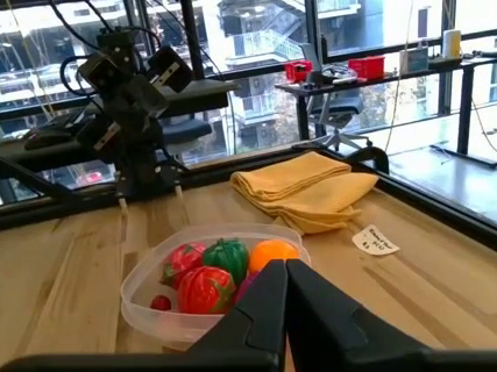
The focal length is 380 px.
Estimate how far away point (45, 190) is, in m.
0.746
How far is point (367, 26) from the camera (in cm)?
372.1
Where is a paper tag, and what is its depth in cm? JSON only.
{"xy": [370, 240], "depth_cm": 47.7}
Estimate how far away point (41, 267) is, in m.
0.537
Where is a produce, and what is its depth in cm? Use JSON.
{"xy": [207, 285], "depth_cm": 34.4}
